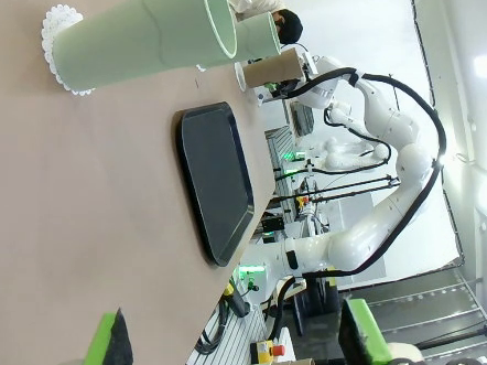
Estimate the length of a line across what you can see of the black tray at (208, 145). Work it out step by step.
True size ≈ 28.3 cm
Edges: (199, 108), (234, 252)
Apparent size = √((234 - 199)² + (252 - 108)²) = 148 px
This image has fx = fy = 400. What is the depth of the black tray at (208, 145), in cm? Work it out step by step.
Distance from the camera = focal length · true size / apparent size = 400 · 28.3 / 148 = 76.5 cm
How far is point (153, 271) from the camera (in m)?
0.450
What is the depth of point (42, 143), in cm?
30.4
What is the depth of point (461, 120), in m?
3.837
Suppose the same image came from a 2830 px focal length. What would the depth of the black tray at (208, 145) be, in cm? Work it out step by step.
Distance from the camera = focal length · true size / apparent size = 2830 · 28.3 / 148 = 541.1 cm
